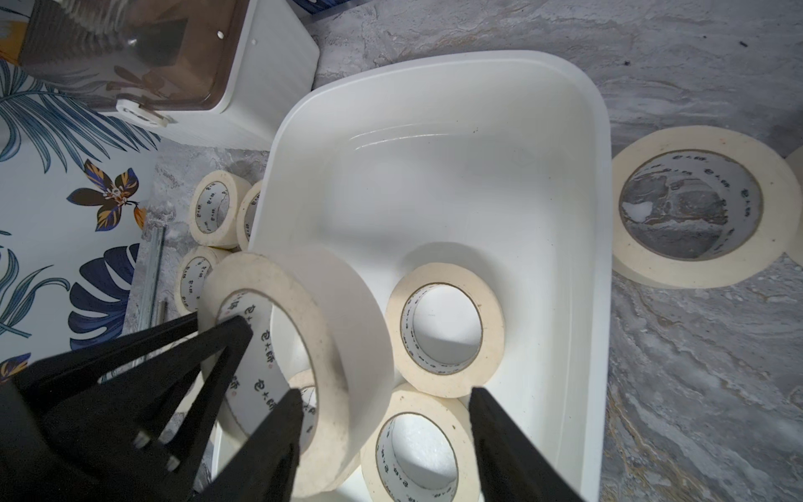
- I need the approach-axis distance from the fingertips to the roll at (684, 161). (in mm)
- 179 mm.
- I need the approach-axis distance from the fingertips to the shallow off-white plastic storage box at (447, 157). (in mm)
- 280 mm.
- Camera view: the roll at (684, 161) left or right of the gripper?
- Right.
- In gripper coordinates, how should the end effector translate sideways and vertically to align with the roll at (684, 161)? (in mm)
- Right: 245 mm, up: 42 mm.
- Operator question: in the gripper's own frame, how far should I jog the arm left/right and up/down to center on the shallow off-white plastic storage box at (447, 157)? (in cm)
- Right: 6.7 cm, up: 2.6 cm.
